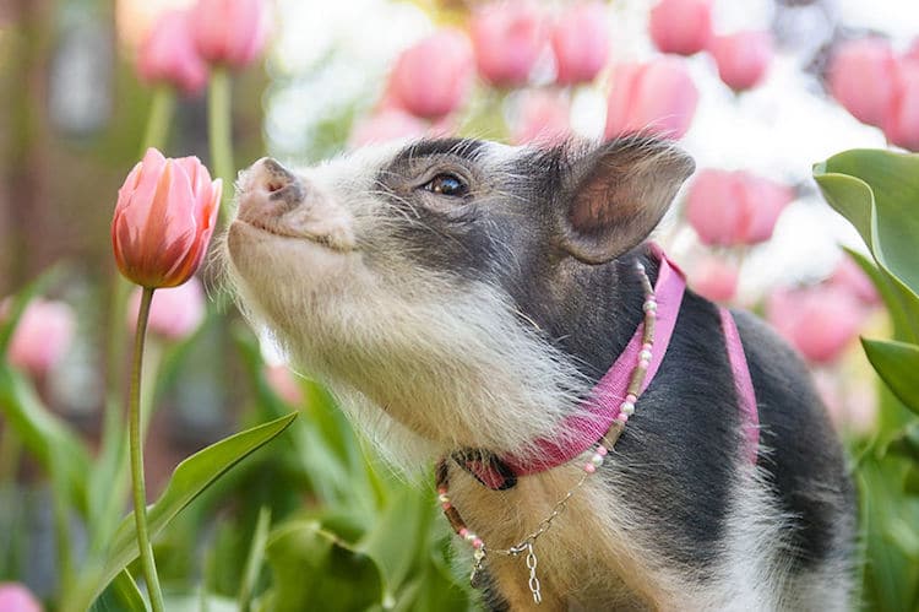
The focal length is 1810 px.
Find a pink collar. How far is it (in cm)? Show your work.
Position in the image: (615, 391)
Edges: (483, 482), (733, 318)
Apparent size = √((733 − 483)² + (482 − 318)²) = 299 px
Physical size ≈ 13.5 cm
Distance = focal length × physical size ÷ apparent size = 1810 × 13.5 ÷ 299 = 81.7 cm
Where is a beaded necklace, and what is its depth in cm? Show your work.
Position in the image: (587, 467)
Edges: (469, 580), (656, 298)
Apparent size = √((656 − 469)² + (580 − 298)²) = 338 px
Physical size ≈ 15.2 cm
Distance = focal length × physical size ÷ apparent size = 1810 × 15.2 ÷ 338 = 81.4 cm
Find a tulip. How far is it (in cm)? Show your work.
Position in the image: (164, 220)
Edges: (145, 286), (181, 158)
Apparent size = √((181 − 145)² + (286 − 158)²) = 133 px
Physical size ≈ 5.3 cm
Distance = focal length × physical size ÷ apparent size = 1810 × 5.3 ÷ 133 = 72.1 cm
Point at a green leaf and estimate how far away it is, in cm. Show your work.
Position in the image: (186, 489)
Edges: (93, 595), (294, 413)
Apparent size = √((294 − 93)² + (595 − 413)²) = 271 px
Physical size ≈ 11.3 cm
Distance = focal length × physical size ÷ apparent size = 1810 × 11.3 ÷ 271 = 75.5 cm
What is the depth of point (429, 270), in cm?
77.8
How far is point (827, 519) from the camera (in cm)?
92.9
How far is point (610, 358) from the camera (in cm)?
82.1
